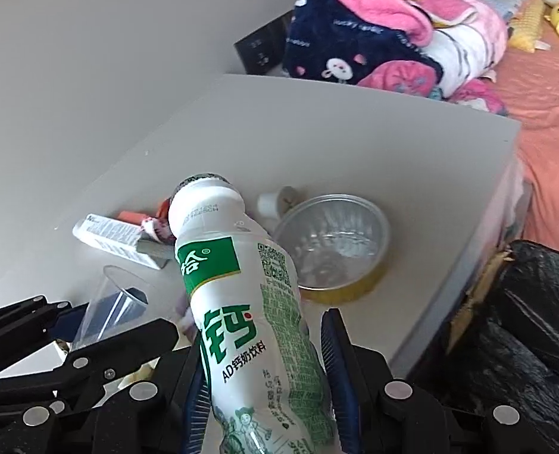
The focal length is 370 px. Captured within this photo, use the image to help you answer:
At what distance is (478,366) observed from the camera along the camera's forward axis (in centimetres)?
39.0

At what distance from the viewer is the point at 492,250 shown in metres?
0.33

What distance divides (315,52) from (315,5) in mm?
87

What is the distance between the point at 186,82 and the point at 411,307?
0.52 m

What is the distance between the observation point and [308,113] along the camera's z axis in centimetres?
42.5

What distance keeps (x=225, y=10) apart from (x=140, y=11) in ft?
0.53

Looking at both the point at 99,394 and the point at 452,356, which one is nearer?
the point at 99,394

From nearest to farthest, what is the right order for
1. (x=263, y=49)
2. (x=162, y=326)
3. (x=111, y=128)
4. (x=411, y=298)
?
(x=162, y=326)
(x=411, y=298)
(x=111, y=128)
(x=263, y=49)

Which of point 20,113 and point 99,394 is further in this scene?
point 20,113

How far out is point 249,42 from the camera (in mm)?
618

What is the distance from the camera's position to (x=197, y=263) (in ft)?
0.37

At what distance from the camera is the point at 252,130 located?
44.2cm

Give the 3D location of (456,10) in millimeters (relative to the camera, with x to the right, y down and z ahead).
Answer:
(399, -486, 643)

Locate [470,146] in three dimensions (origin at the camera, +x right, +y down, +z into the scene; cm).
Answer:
(17.9, -7.6, 30.3)

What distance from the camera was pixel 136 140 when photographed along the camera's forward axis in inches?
21.61

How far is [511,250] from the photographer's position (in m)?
0.32

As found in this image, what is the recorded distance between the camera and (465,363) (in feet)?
1.29

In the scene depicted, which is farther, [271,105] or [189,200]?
[271,105]

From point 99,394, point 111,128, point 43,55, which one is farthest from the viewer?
point 111,128

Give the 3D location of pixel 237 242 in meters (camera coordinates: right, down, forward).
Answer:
(-0.014, 0.005, 0.118)

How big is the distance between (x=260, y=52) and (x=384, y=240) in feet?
1.77

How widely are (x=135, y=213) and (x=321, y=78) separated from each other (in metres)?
0.39

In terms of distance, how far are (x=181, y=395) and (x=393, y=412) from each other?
0.164ft
